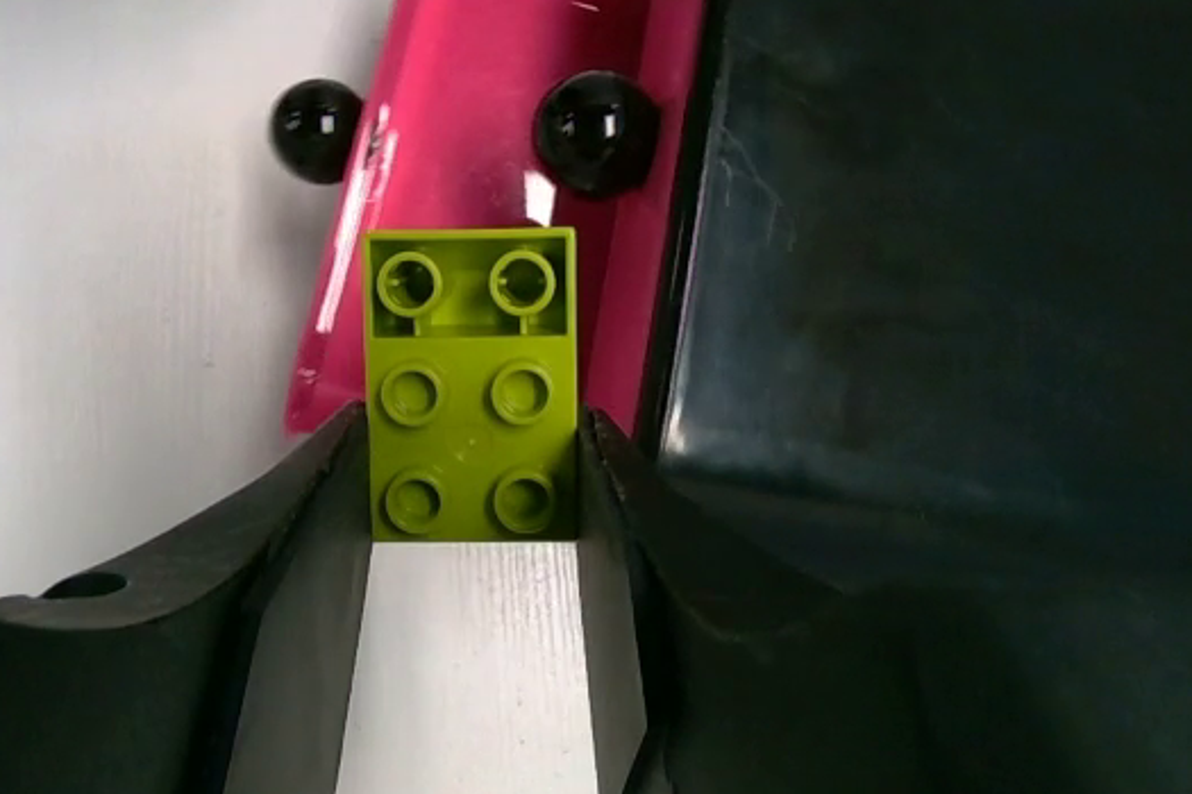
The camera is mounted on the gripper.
To pick up the yellow-green lego at (473, 395), how wide is it across?
0.032 m

What is the longest measurement of the yellow-green lego at (473, 395)?
0.048 m

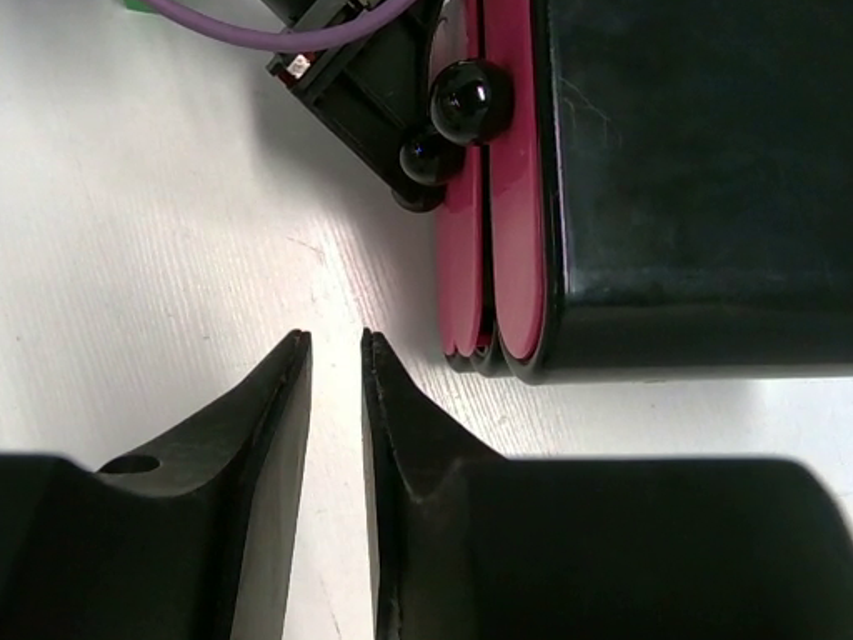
To pick up the round black knob at (472, 97), how wide is it across?
0.027 m

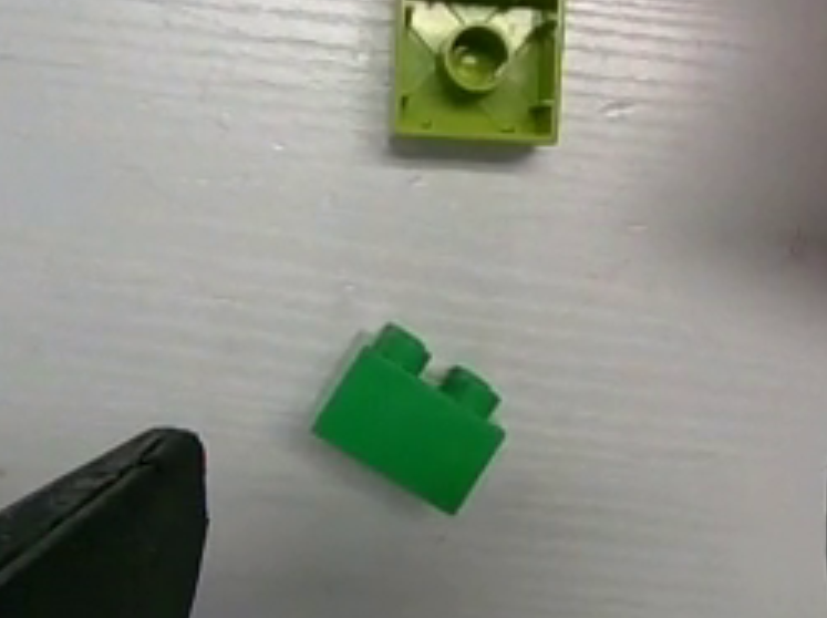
To pick up the green lego at (416, 430), how wide is it across?
0.021 m

